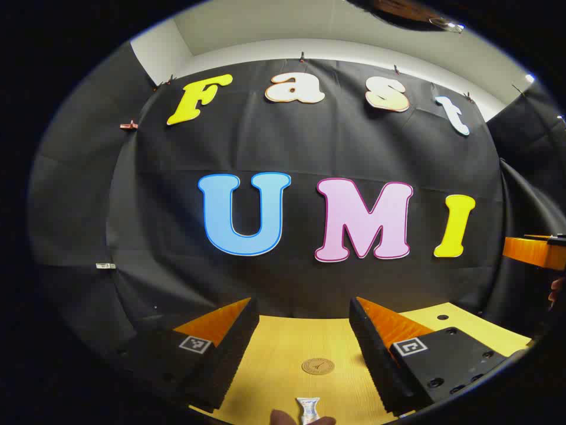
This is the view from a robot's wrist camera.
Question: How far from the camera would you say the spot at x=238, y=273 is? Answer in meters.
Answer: 0.650 m or so.

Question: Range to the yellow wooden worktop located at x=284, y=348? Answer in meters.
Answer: 0.461 m or so.

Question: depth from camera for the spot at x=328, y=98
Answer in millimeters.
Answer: About 610 mm from the camera.

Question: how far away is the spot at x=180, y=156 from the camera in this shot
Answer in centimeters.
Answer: The spot at x=180, y=156 sits about 65.1 cm away.

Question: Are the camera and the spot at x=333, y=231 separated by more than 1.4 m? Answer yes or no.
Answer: no

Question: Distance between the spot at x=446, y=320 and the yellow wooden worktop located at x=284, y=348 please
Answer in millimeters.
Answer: Around 675 mm, point to point.

